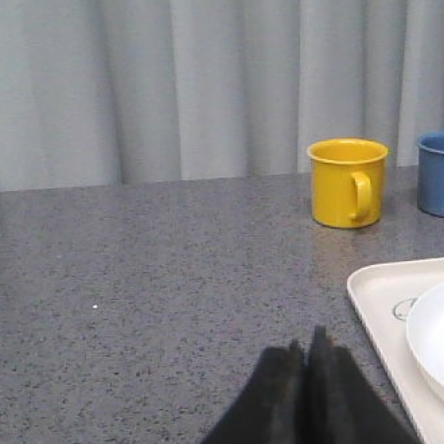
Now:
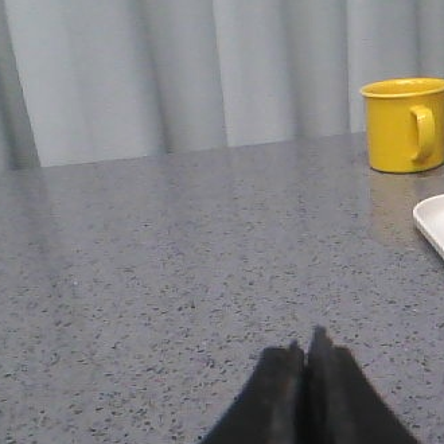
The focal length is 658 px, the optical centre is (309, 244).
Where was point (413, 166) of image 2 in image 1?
[351, 223]
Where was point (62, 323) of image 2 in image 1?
[31, 385]
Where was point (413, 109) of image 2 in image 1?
[354, 175]
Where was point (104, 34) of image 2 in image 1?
[67, 71]
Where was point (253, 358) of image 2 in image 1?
[202, 432]
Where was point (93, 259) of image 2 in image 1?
[56, 311]
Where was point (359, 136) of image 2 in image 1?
[305, 179]
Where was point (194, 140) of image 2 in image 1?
[150, 171]
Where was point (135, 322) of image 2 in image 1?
[97, 387]
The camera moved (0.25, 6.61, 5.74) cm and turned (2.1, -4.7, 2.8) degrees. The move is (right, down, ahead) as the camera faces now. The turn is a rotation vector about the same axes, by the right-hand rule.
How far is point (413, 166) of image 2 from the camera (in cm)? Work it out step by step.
In image 1: (351, 223)
Lens distortion: small
Without the rotation = (351, 223) rotated by (-2.1, 4.7, -2.8) degrees = (405, 244)
Parallax in y = 244 - 166 = 78 px
Pixels from centre = 244 - 244 = 0 px
Depth = (focal length · move down - pixels from centre · move ahead) / parallax = (658 · 6.61 - 0 · 5.74) / 78 = (4349.38 - 0) / 78 = 4349.38 / 78 = 55.8 cm
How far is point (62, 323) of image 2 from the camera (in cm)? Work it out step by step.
In image 1: (31, 385)
Lens distortion: small
Without the rotation = (31, 385) rotated by (-2.1, 4.7, -2.8) degrees = (98, 418)
Parallax in y = 418 - 323 = 95 px
Pixels from centre = 418 - 244 = 174 px
Depth = (focal length · move down - pixels from centre · move ahead) / parallax = (658 · 6.61 - 174 · 5.74) / 95 = (4349.38 - 998.76) / 95 = 3350.62 / 95 = 35.3 cm
